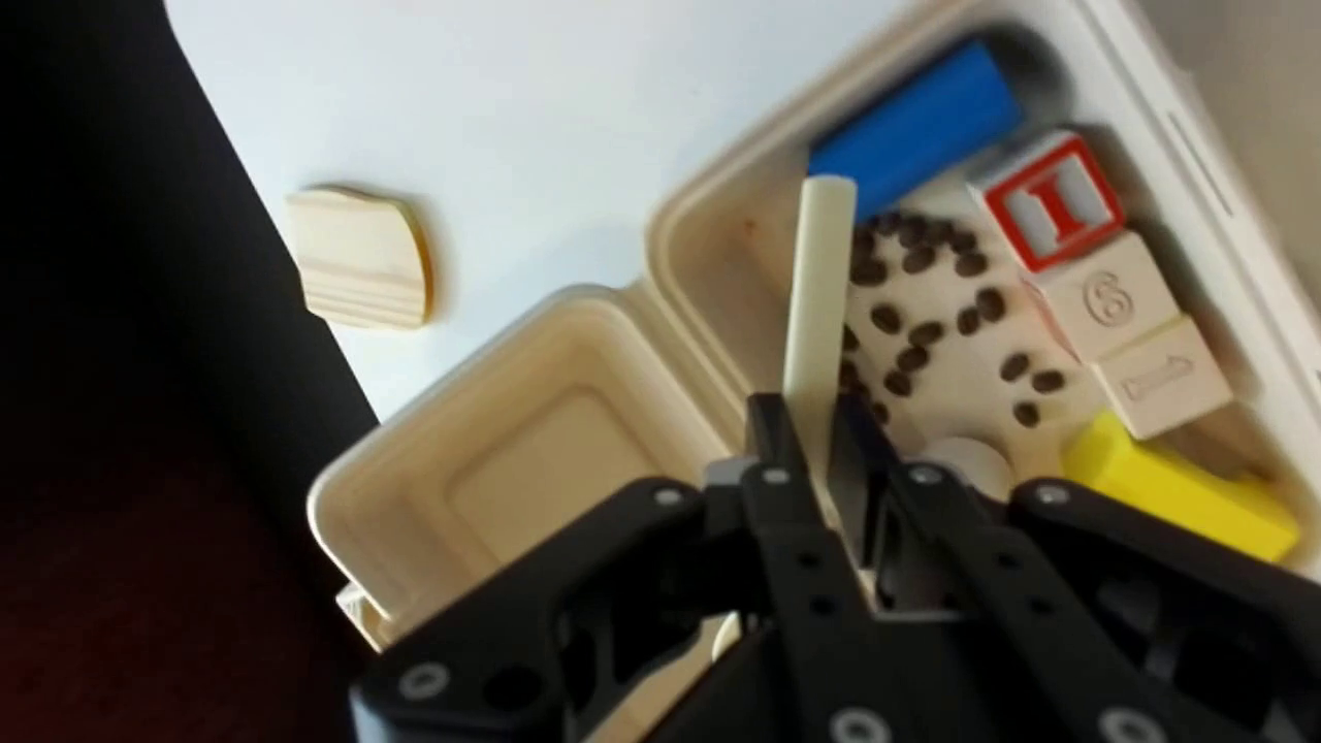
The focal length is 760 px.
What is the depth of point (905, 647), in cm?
9.0
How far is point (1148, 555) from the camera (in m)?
0.105
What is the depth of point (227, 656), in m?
0.810
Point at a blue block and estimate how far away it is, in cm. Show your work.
Location: (913, 130)
Endpoints: (887, 92), (937, 174)
Span in the image = sqrt((937 - 887)^2 + (174 - 92)^2) = 96 px
Real span: about 2.9 cm
Distance = focal length * real span / span in the image = 760 * 2.9 / 96 = 23.0 cm
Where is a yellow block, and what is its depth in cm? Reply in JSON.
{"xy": [1183, 486], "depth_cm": 24.6}
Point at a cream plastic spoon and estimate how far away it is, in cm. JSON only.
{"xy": [823, 269], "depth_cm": 16.1}
